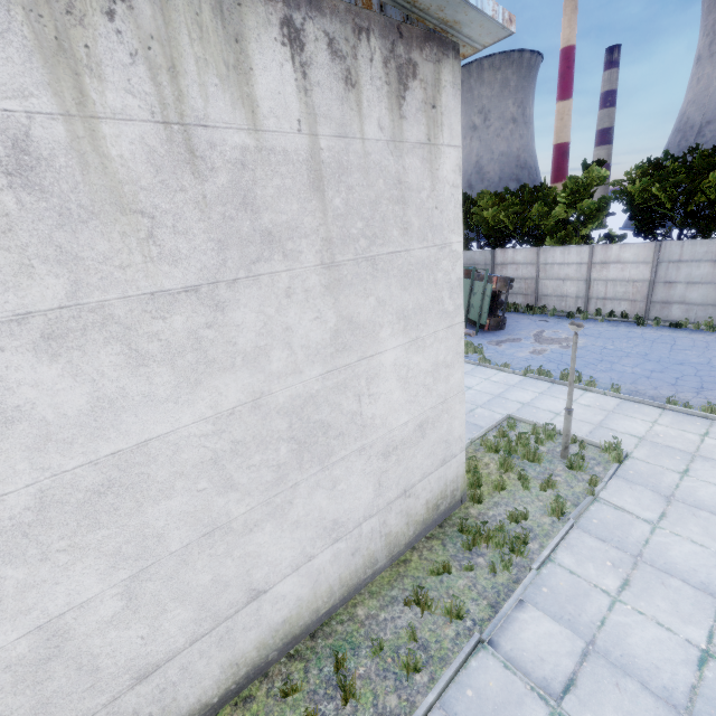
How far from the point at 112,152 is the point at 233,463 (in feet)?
10.4

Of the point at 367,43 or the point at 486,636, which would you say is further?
the point at 486,636

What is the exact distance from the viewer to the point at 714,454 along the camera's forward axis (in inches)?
322

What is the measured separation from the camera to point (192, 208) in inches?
132

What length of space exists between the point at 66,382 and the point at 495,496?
7.67 m

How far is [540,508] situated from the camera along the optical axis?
7.24 meters

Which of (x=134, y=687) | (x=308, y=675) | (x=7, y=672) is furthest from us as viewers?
(x=308, y=675)

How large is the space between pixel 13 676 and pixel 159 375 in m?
2.90

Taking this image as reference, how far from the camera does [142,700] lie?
3963 mm

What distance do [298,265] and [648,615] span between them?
690 cm

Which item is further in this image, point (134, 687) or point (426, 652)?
point (426, 652)

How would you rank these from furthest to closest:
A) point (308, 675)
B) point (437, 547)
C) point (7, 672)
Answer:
point (437, 547)
point (308, 675)
point (7, 672)

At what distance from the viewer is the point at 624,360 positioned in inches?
535

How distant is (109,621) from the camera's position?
11.8 feet

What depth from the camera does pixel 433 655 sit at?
498 centimetres

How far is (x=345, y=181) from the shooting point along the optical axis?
4.32 meters

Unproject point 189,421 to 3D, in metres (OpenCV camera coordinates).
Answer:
(-1.74, 0.65, 3.71)

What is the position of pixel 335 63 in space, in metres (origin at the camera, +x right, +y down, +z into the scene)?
(-0.25, -3.26, 3.96)

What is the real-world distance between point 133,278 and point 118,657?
3877 millimetres

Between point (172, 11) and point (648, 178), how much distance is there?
2420 cm

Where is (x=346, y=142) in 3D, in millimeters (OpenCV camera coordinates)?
(-139, -2547, 4234)

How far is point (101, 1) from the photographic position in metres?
2.71

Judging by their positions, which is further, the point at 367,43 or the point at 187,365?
the point at 367,43
